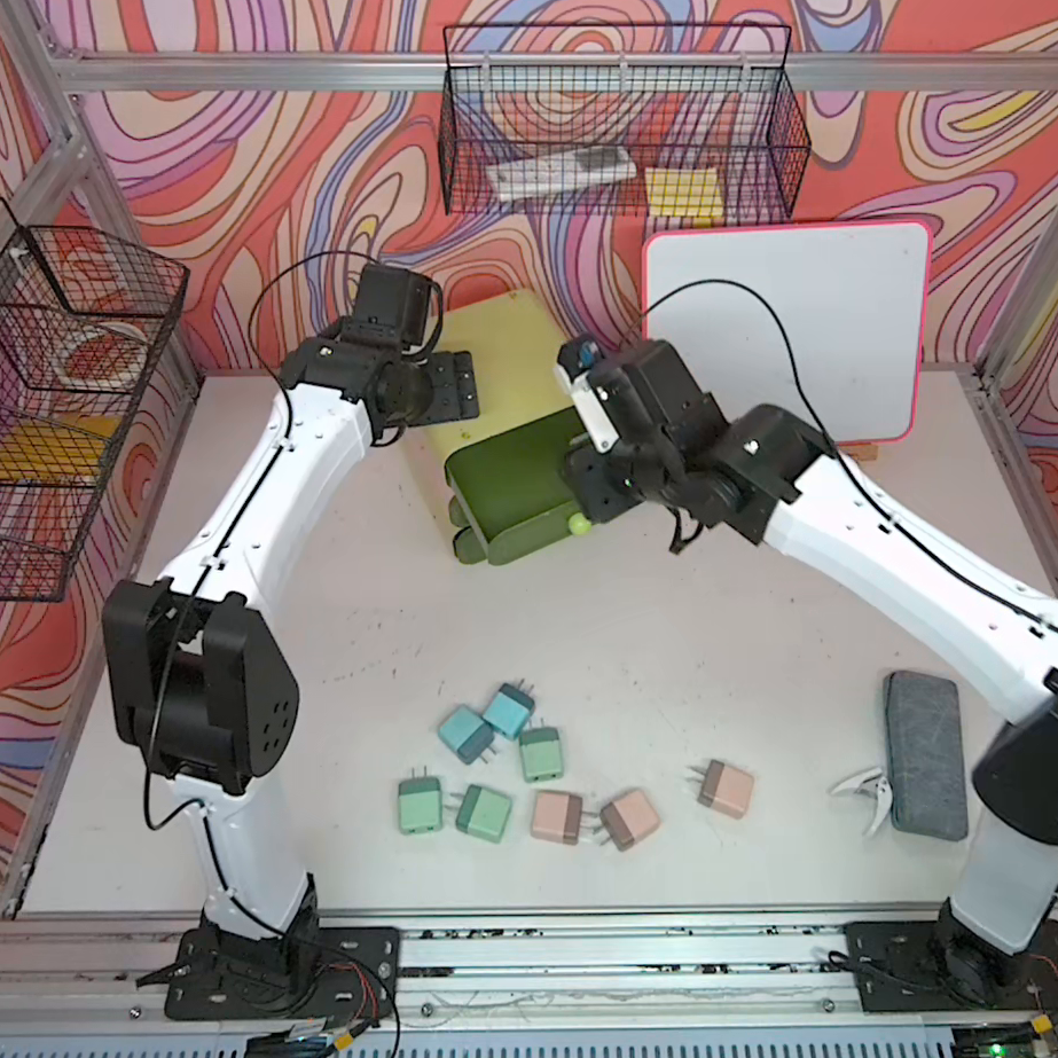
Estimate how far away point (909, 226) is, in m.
0.989
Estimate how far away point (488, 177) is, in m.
0.887
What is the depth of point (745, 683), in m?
0.930
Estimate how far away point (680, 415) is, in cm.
57.9
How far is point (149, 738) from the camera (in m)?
0.508
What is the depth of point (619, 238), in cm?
109.6
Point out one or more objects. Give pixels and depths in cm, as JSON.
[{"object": "yellow block in back basket", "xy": [697, 198], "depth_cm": 83.9}, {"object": "grey box in back basket", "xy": [567, 171], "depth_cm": 90.8}, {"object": "yellow item in left basket", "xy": [62, 451], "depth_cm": 72.9}]
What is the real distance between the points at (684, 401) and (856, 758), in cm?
51.5
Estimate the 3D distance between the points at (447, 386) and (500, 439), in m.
0.097
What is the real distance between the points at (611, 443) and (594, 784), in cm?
38.7
